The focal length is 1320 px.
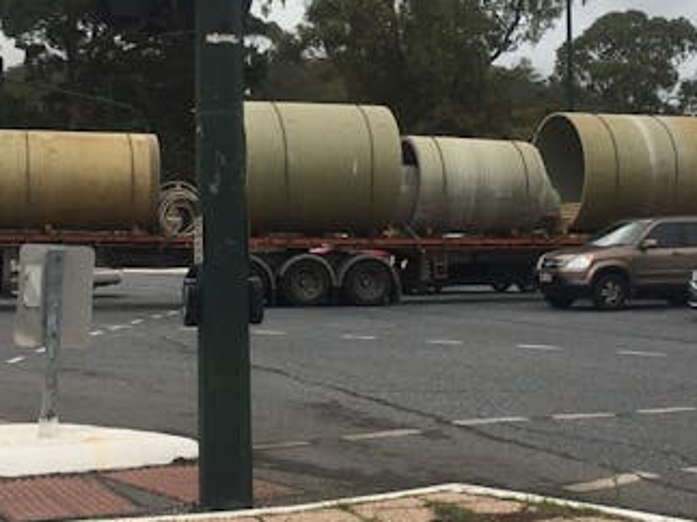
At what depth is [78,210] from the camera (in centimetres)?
2170

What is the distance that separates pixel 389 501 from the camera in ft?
21.6

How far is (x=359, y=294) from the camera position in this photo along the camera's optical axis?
75.1ft

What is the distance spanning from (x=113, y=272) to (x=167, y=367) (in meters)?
12.8

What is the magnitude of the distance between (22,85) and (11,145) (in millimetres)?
36968

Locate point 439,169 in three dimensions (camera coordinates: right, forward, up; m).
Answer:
(1.67, 24.32, 1.70)

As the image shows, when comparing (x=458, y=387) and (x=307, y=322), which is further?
(x=307, y=322)

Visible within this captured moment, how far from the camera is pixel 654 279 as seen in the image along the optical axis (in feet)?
73.6

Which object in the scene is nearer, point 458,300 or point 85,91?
point 458,300

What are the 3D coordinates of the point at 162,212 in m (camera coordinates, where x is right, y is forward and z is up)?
(-3.22, 22.96, 0.85)

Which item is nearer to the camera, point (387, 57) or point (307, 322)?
point (307, 322)

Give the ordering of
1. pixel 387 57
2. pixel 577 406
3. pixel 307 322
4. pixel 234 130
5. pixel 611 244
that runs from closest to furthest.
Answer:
pixel 234 130, pixel 577 406, pixel 307 322, pixel 611 244, pixel 387 57

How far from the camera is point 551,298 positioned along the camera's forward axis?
22.4m

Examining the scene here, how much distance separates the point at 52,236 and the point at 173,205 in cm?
246

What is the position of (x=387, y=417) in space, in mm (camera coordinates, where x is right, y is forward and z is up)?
(301, 10257, -1205)

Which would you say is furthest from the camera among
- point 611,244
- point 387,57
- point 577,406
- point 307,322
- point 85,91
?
point 85,91

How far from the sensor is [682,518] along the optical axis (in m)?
6.59

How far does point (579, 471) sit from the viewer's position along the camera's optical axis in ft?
26.5

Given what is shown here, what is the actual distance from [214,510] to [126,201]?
1576 cm

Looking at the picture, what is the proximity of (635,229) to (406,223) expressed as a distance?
166 inches

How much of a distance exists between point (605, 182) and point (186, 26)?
1972cm

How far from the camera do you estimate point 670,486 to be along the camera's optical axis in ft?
25.0

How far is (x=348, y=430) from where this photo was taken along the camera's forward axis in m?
9.63
